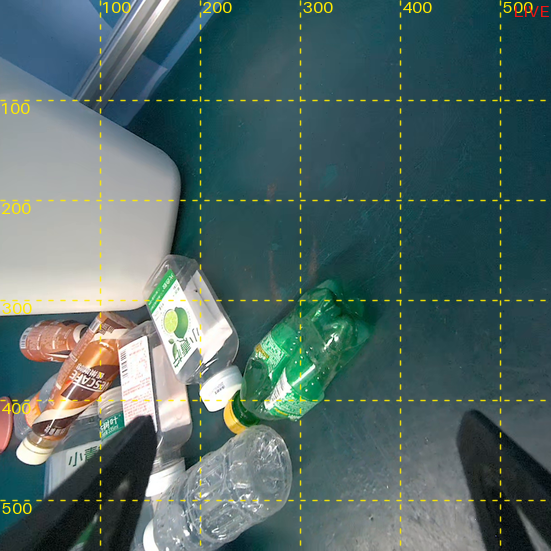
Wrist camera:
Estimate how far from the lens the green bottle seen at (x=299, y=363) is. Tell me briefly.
About 9.1 in.
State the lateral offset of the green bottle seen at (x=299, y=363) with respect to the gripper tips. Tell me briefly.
0.1 in to the right or so.
